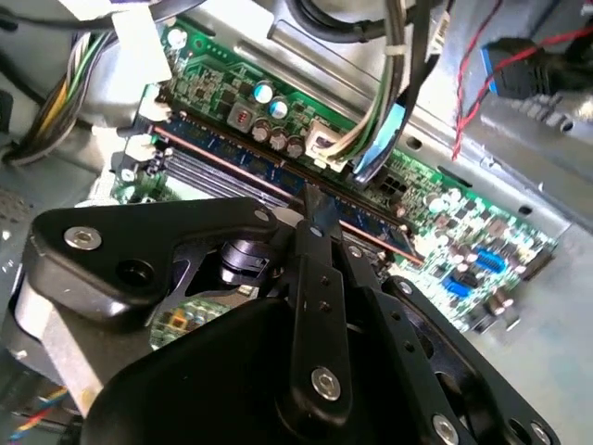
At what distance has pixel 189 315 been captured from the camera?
236 millimetres

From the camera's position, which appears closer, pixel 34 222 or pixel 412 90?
pixel 34 222

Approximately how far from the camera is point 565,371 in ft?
0.624

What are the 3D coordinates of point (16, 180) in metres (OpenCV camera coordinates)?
(-0.127, -0.019, 0.165)

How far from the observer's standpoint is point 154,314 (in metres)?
0.069

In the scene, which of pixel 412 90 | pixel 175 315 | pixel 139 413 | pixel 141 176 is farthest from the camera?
pixel 175 315

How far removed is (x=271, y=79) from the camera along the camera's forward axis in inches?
6.62

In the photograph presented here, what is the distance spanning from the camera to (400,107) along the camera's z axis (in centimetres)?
14.5

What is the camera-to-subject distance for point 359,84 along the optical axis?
0.596ft

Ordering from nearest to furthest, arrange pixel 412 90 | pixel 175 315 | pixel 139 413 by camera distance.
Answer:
pixel 139 413 → pixel 412 90 → pixel 175 315

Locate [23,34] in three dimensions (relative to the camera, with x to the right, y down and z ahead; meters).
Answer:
(-0.123, -0.085, 0.165)

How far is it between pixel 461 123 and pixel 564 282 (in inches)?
4.39

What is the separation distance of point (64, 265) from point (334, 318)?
0.175 ft

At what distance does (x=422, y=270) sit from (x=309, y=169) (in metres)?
0.100

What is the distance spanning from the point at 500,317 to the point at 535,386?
45 millimetres

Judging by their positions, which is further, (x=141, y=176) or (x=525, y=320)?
(x=525, y=320)

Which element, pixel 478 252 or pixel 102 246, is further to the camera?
pixel 478 252

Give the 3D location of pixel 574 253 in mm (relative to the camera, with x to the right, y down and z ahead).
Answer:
(163, 18, 211)

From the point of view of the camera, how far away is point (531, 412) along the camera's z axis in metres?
0.085

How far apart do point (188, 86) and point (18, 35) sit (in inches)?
3.13

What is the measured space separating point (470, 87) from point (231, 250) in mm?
154

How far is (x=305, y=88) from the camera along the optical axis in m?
0.177

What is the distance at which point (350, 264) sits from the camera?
0.116m
